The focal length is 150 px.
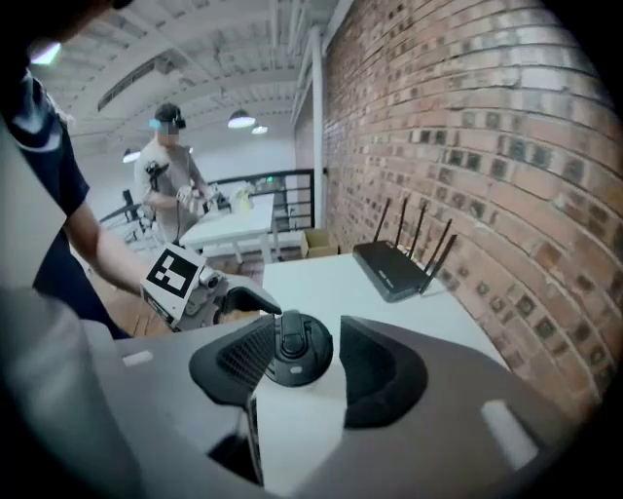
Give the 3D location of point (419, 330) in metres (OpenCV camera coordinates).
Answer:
(0.277, 0.220, 0.294)

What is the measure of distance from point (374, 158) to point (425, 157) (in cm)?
35.6

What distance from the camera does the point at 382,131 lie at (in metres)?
0.586

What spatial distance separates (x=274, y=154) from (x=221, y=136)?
69.81 inches

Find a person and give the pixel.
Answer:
(171, 175)

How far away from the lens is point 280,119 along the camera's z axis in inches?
138.75

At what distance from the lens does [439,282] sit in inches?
16.29

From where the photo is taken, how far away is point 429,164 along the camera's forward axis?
393mm

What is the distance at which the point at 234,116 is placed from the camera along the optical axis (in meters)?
1.881

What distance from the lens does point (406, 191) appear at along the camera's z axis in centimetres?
53.8

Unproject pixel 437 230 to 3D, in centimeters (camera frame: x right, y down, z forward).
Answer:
(44.0, -4.9, 41.6)

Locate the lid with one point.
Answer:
[298, 352]

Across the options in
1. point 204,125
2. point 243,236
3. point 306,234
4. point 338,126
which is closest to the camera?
point 243,236

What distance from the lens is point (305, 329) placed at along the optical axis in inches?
6.91

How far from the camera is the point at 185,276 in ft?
0.509

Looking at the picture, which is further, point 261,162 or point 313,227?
point 261,162

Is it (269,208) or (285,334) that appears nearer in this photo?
(285,334)

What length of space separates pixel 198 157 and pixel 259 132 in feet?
7.287

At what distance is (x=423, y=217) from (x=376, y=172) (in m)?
0.393
